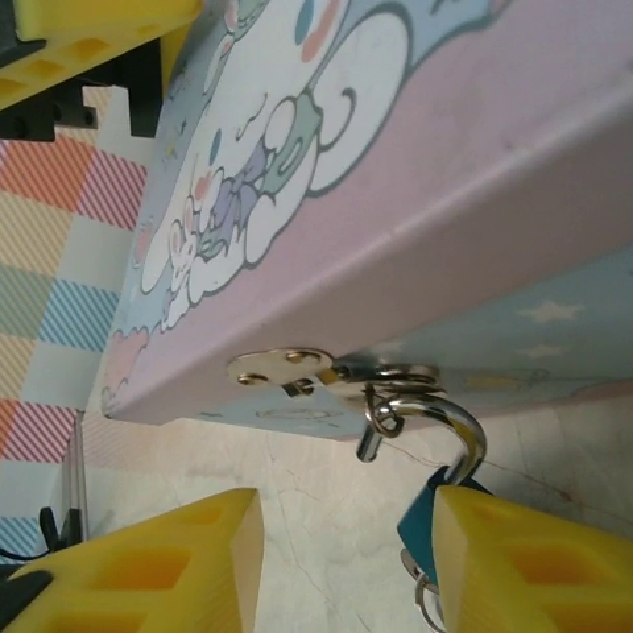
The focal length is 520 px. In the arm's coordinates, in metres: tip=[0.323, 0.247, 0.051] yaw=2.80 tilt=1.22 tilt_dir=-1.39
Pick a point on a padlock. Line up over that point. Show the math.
Padlock: at (418, 521)
Spot straight below the gripper: (429, 521)
Gap right in the picture ≈ -0.003 m
Gap up in the picture ≈ 0.000 m
Picture right, in the arm's axes = (cos(yaw), sin(yaw)) = (cos(2.80), sin(2.80)) = (-0.942, 0.335)
Picture up, in the arm's axes = (-sin(yaw), cos(yaw)) = (-0.335, -0.942)
Move = gap right × picture right + gap up × picture up = -0.003 × (-0.942, 0.335) + 0.000 × (-0.335, -0.942) = (0.003, -0.001) m
New position = tip + move = (0.323, 0.247) + (0.003, -0.001) = (0.326, 0.246) m
Distance to move = √(0.003² + (-0.001)²) = 0.003 m
Lined up already (within 0.02 m)? 0.003 < 0.02, so yes
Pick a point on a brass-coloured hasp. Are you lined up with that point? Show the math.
Brass-coloured hasp: at (286, 369)
Spot straight below the gripper: (429, 521)
Gap right in the picture ≈ 0.011 m, ignoring height (the point only appears left of the landing spot because of the viewpoint)
Gap up in the picture ≈ 0.019 m
Picture right, in the arm's axes = (cos(yaw), sin(yaw)) = (cos(2.80), sin(2.80)) = (-0.942, 0.335)
Picture up, in the arm's axes = (-sin(yaw), cos(yaw)) = (-0.335, -0.942)
Move = gap right × picture right + gap up × picture up = 0.011 × (-0.942, 0.335) + 0.019 × (-0.335, -0.942) = (-0.017, -0.014) m
New position = tip + move = (0.323, 0.247) + (-0.017, -0.014) = (0.306, 0.233) m
Distance to move = √((-0.017)² + (-0.014)²) = 0.022 m
Lined up (within 0.02 m)? 0.022 ≥ 0.02, so no
